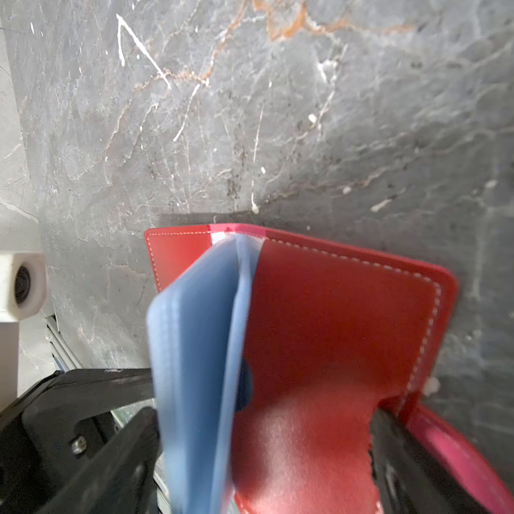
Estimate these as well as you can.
The end effector reaches the red cover at column 349, row 313 with its fingertips after moving 2.9 centimetres right, 2.8 centimetres up and 1.6 centimetres forward.
